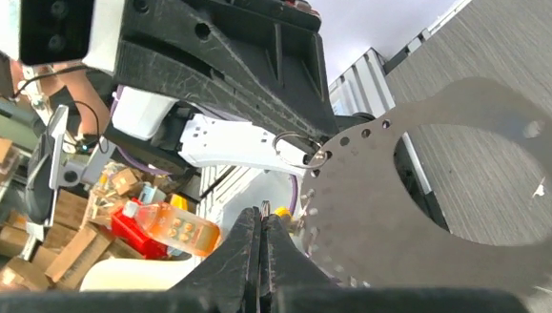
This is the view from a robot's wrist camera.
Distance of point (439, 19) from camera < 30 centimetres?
no
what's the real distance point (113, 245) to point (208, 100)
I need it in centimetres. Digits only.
294.4
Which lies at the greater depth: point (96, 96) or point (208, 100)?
point (96, 96)
